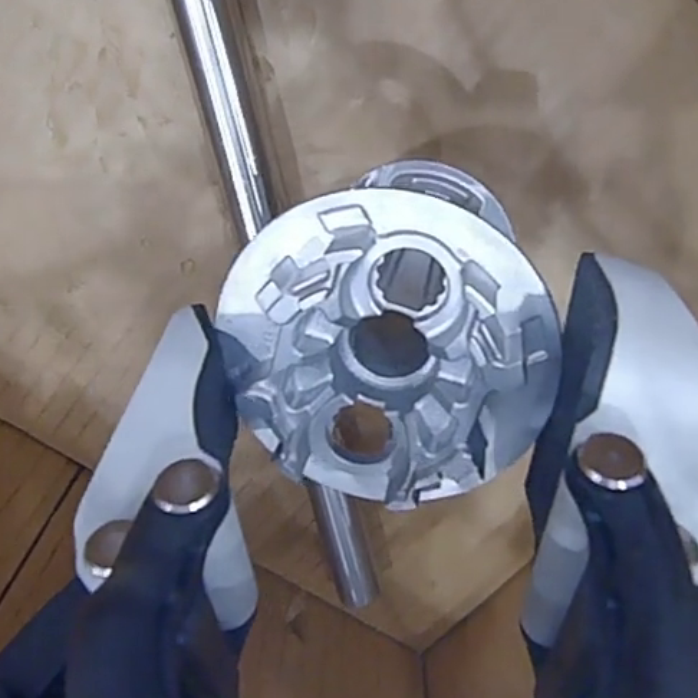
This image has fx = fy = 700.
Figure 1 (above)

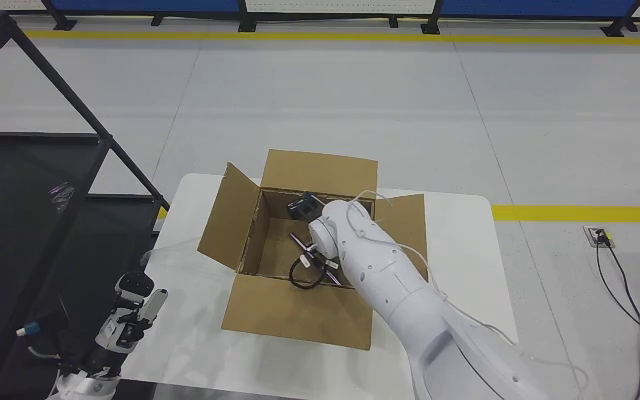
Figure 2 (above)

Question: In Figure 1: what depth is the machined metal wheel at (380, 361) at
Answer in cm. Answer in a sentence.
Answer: The machined metal wheel at (380, 361) appears at a camera distance of 10.3 cm.

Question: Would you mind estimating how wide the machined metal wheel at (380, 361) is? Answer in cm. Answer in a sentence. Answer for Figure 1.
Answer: From the image, the width of the machined metal wheel at (380, 361) is estimated at 4.9 cm.

